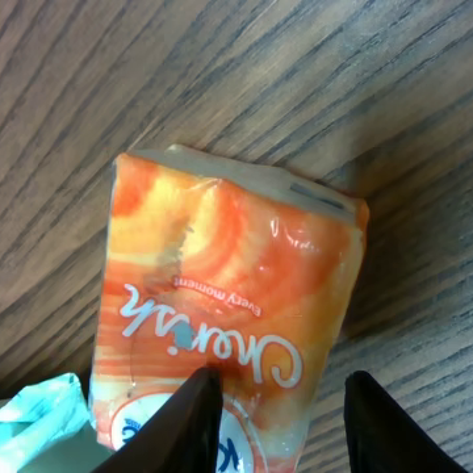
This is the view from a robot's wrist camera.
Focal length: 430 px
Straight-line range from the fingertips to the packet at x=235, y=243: 38 mm.
